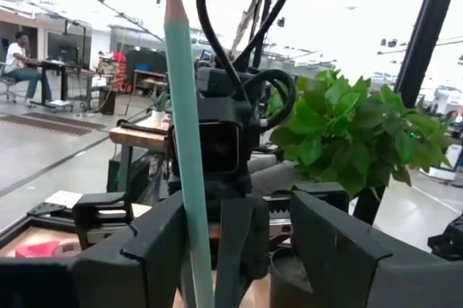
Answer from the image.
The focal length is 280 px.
Q: Which way should you move, and how far in each direction, so you point directly at the pencil @ column 187, row 154, in metres?
A: left 0.020, up 0.027
